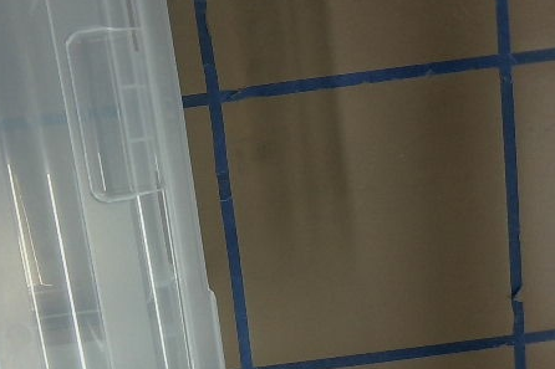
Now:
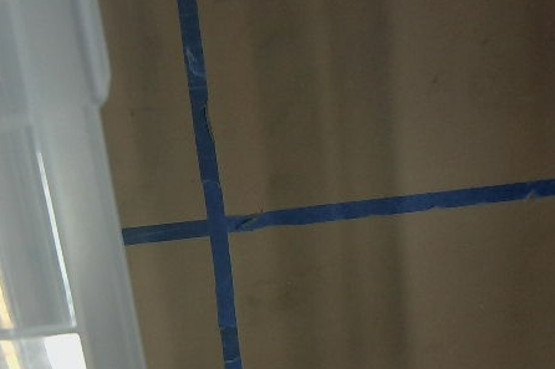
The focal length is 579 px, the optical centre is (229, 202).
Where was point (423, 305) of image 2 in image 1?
[360, 155]
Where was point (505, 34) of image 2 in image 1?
out of view
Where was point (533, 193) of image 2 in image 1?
[430, 71]
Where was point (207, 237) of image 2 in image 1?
[207, 106]
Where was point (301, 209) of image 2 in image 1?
[271, 85]
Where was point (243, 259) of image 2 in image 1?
[231, 121]
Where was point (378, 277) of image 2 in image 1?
[327, 135]
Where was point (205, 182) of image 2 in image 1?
[205, 65]
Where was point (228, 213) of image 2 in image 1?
[221, 88]
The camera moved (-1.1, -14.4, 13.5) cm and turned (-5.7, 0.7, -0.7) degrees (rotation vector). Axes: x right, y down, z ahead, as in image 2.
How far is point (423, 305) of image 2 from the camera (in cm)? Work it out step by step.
In image 1: (360, 155)
Lens distortion: small
Corrected for the turn = (360, 155) rotated by (5.7, -0.7, 0.7) degrees = (355, 98)
Parallax in y = 98 - 305 = -207 px
Pixels from centre = 98 - 202 = -104 px
Depth = (focal length * move down - pixels from centre * move ahead) / parallax = (579 * (-14.4) - (-104) * 13.5) / (-207) = (-8337.6 - (-1404)) / (-207) = -6933.6 / (-207) = 33.5 cm
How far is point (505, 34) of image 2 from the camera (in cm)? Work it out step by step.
In image 1: out of view, so can't triangulate
Estimated depth: about 30.0 cm
